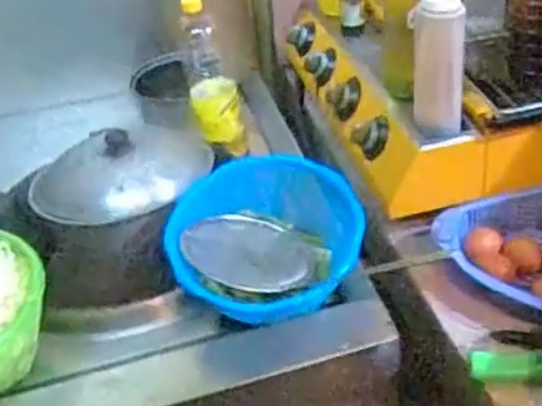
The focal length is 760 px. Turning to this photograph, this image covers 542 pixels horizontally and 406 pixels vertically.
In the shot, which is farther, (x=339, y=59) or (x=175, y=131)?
(x=175, y=131)

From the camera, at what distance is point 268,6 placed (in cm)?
135.4

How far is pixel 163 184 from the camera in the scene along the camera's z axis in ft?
3.42

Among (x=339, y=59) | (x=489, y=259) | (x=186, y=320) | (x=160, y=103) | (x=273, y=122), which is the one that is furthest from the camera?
(x=273, y=122)

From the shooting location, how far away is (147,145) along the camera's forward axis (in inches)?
53.86

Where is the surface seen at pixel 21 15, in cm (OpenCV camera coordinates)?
(-40.6, -31.0, 129.3)

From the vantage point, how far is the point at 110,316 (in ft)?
3.14

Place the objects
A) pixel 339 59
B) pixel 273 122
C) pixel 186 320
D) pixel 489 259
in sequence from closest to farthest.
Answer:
1. pixel 489 259
2. pixel 186 320
3. pixel 339 59
4. pixel 273 122

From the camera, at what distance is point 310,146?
49.31 inches

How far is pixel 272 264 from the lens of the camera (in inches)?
37.96

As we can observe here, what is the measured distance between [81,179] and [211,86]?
24.7cm

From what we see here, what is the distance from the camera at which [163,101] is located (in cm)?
129.1

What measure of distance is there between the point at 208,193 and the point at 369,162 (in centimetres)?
20.9

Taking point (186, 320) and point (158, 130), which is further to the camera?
point (158, 130)

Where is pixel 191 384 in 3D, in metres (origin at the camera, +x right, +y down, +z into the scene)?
(-0.099, 0.231, 1.004)

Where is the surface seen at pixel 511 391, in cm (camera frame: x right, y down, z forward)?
(24.3, 19.2, 75.4)

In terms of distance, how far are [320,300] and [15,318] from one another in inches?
13.21

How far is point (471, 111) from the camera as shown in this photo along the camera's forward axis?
897mm

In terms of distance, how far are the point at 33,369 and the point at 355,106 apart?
518mm

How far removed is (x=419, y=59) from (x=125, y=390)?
1.756 ft

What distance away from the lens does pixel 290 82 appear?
4.274ft

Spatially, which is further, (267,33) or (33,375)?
(267,33)

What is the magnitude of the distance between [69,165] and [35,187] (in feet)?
0.17
